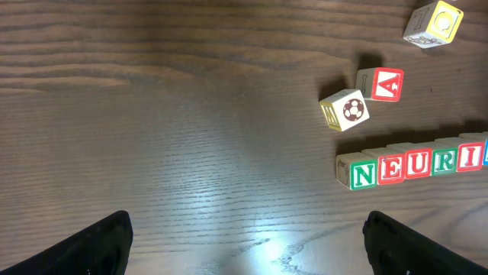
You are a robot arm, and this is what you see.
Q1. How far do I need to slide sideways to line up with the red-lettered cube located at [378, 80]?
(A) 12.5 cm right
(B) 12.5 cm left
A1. (A)

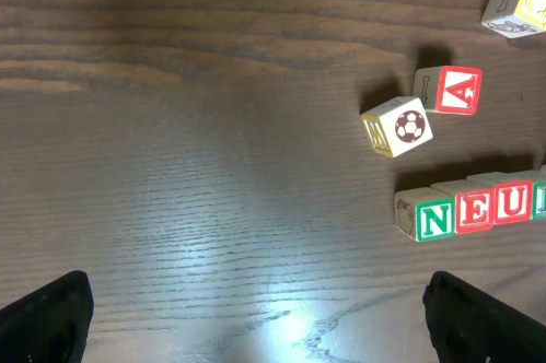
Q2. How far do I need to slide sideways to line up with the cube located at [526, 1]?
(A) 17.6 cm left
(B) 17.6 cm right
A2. (B)

